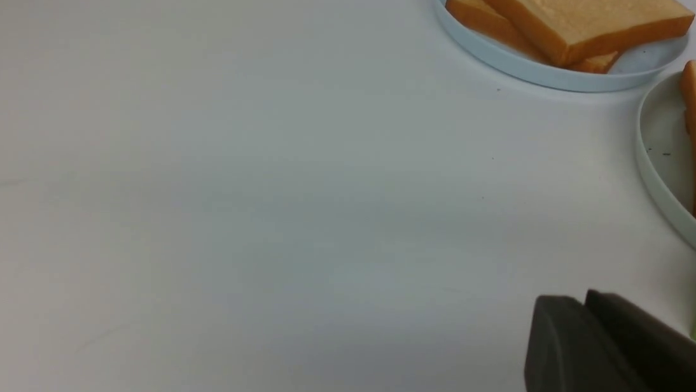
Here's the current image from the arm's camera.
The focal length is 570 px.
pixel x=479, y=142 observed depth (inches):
13
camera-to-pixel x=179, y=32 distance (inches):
15
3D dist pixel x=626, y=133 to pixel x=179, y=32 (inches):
11
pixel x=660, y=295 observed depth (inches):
11
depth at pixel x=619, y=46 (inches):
15
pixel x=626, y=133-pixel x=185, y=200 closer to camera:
pixel x=185, y=200
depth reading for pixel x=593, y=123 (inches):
14
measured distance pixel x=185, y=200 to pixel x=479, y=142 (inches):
7
